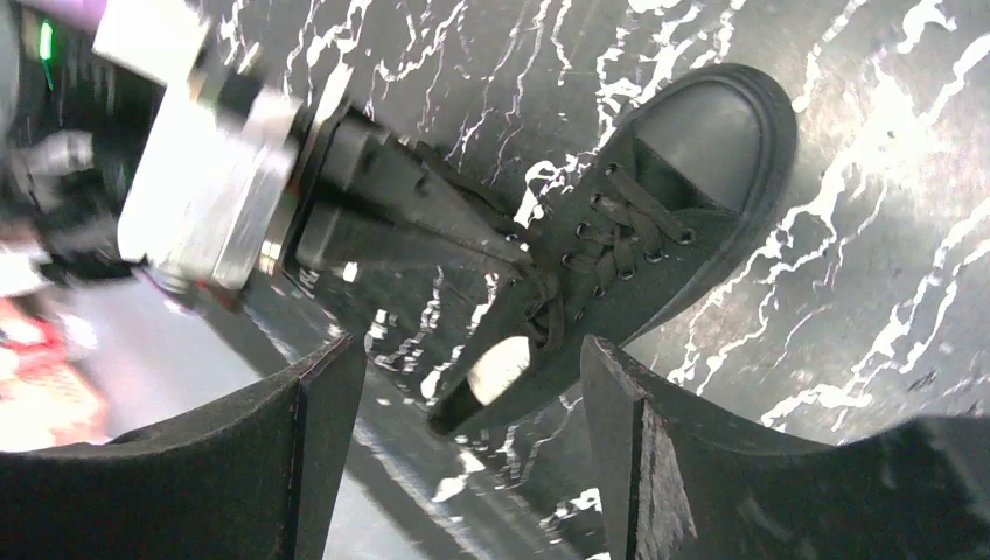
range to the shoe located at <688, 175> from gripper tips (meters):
0.137
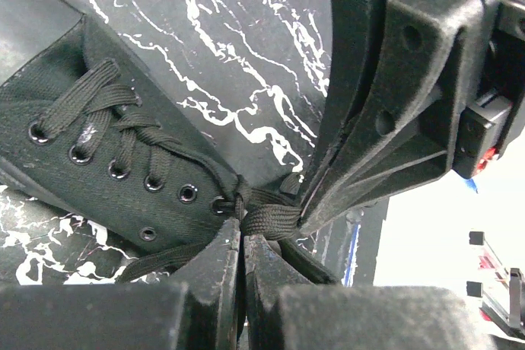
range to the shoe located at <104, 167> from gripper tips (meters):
0.064
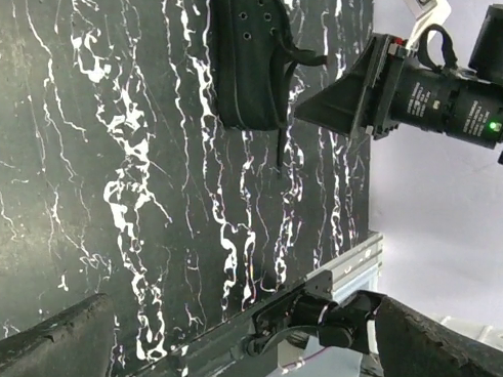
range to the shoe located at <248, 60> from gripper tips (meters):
0.395
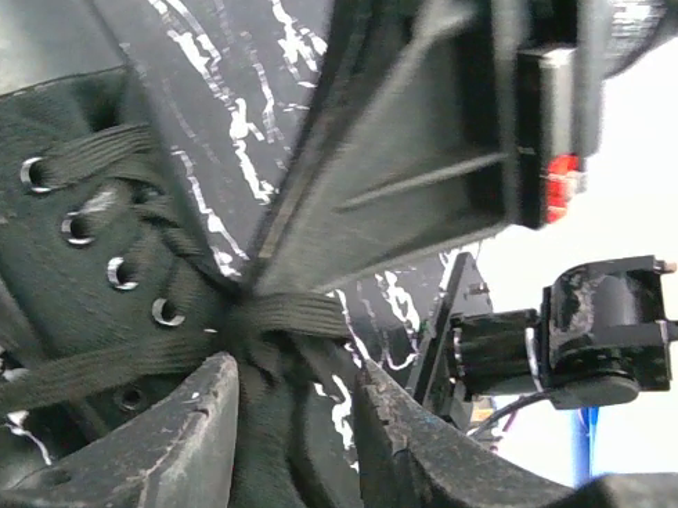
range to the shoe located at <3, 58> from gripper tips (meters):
0.101
